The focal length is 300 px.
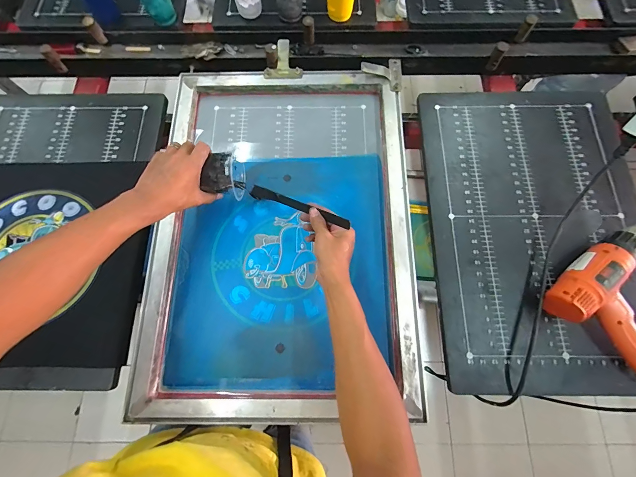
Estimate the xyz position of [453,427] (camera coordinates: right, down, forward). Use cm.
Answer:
(56.6, 79.0, 124.1)

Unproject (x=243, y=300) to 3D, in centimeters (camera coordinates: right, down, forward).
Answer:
(-13.4, 11.1, 53.3)

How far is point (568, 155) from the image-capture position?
614 millimetres

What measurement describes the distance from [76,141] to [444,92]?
0.818m

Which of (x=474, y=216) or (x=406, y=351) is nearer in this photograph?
(x=406, y=351)

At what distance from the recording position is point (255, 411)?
0.461 m

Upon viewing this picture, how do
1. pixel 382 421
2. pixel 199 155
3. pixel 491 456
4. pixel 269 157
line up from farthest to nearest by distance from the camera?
pixel 491 456
pixel 269 157
pixel 199 155
pixel 382 421

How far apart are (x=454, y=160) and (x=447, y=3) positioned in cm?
44.8

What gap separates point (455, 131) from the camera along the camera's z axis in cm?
63.4

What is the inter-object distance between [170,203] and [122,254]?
31.6cm

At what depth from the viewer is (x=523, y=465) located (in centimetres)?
120.1

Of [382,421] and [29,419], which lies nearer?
[382,421]

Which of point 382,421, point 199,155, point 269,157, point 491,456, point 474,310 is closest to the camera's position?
point 382,421

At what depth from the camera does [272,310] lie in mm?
528

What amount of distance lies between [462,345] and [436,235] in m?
0.197

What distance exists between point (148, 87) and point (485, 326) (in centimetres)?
86.8

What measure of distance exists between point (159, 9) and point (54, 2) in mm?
343

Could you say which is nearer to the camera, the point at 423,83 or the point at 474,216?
the point at 474,216

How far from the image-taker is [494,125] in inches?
25.12

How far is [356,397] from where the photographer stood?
37.4cm

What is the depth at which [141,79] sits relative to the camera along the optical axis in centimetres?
69.8

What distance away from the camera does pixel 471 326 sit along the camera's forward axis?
51.7 cm

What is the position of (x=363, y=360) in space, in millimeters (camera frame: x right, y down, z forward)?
(59, 159, 387)
